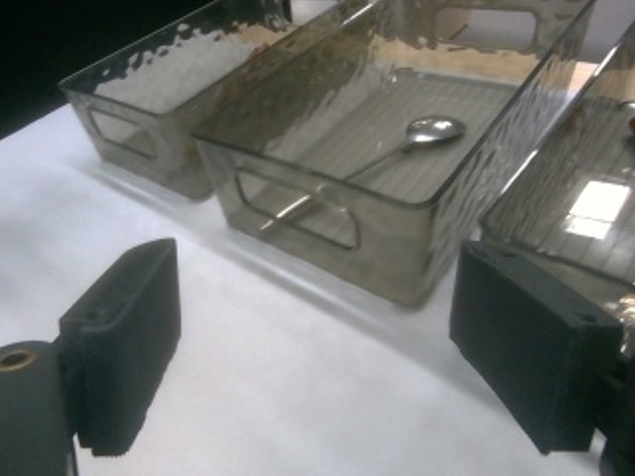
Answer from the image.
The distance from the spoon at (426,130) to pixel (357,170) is 0.066 metres.
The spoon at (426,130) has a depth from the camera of 0.347 metres.
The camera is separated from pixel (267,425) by 0.203 metres.
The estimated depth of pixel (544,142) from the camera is 0.198 metres.
